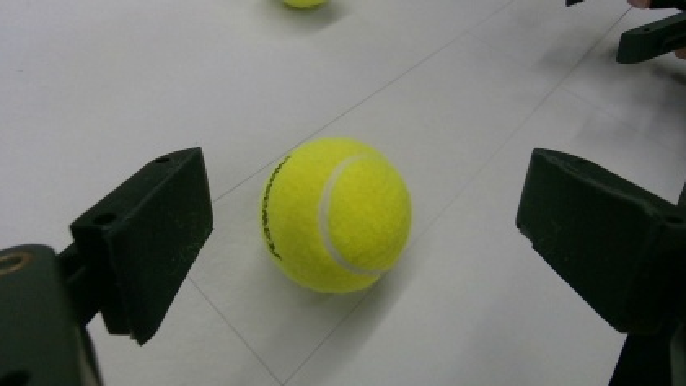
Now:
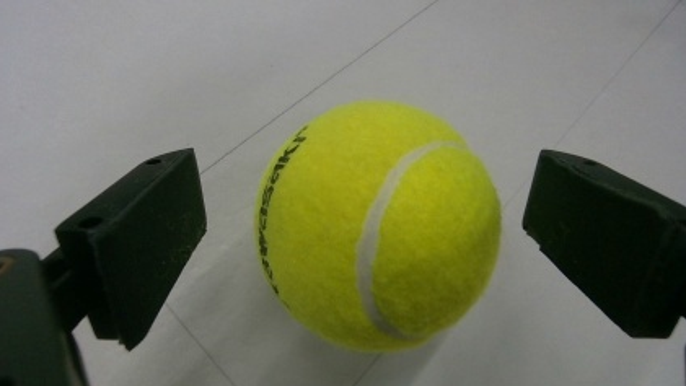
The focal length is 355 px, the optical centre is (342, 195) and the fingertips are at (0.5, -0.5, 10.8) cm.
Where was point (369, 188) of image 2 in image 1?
[324, 175]
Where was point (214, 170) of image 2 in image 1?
[228, 195]
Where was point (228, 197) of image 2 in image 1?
[238, 213]
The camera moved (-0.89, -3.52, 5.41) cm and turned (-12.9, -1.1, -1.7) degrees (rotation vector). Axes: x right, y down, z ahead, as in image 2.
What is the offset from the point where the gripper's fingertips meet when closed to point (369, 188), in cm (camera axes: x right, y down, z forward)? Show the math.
Match in image 1: (324, 175)
Lens distortion: small
With the camera's turn undone = (324, 175) rotated by (12.9, 1.1, 1.7) degrees = (332, 92)
Parallax in y = 92 - 188 = -96 px
Pixels from centre = 92 - 195 = -103 px
Depth = (focal length * move down - pixels from centre * move ahead) / parallax = (355 * (-3.52) - (-103) * 5.41) / (-96) = (-1249.6 - (-557.23)) / (-96) = -692.37 / (-96) = 7.2 cm
Right of the camera = (x - centre x) * depth / focal length = (369 - 342) * 7.2 / 355 = 0.5 cm
Down from the camera = (y - centre y) * depth / focal length = (188 - 195) * 7.2 / 355 = -0.1 cm
From the fingertips = (right, down, depth) - fingertips = (0.5, -0.1, 7.2) - (0.5, -0.5, 10.8) = (0.0, 0.4, -3.6) cm
Would the fingertips close on that exact spot? maybe
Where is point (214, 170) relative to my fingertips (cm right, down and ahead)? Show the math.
Match in image 1: (228, 195)
Lens distortion: small
With the camera's turn undone = (228, 195) rotated by (12.9, 1.1, 1.7) degrees = (234, 111)
Parallax in y = 111 - 170 = -59 px
Pixels from centre = 111 - 195 = -84 px
Depth = (focal length * move down - pixels from centre * move ahead) / parallax = (355 * (-3.52) - (-84) * 5.41) / (-59) = (-1249.6 - (-454.44)) / (-59) = -795.16 / (-59) = 13.5 cm
Right of the camera = (x - centre x) * depth / focal length = (214 - 342) * 13.5 / 355 = -4.9 cm
Down from the camera = (y - centre y) * depth / focal length = (170 - 195) * 13.5 / 355 = -1.0 cm
From the fingertips = (right, down, depth) - fingertips = (-4.9, -1.0, 13.5) - (0.5, -0.5, 10.8) = (-5.4, -0.5, 2.7) cm
Would the fingertips close on that exact spot? no
